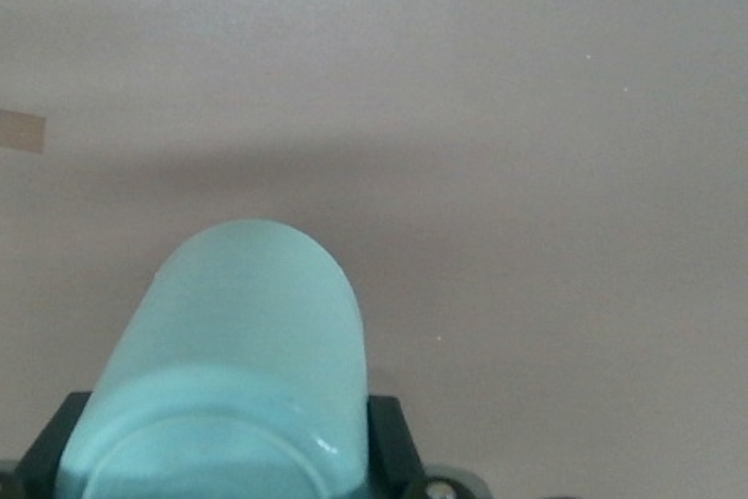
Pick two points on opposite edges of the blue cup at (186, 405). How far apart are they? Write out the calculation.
Real span ≈ 5.3 cm
Edge pixels: (88, 405), (364, 405)
Span in pixels = 364 − 88 = 276 px
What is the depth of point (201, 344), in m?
0.123
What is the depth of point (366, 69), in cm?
39.9
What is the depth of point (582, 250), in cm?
42.6
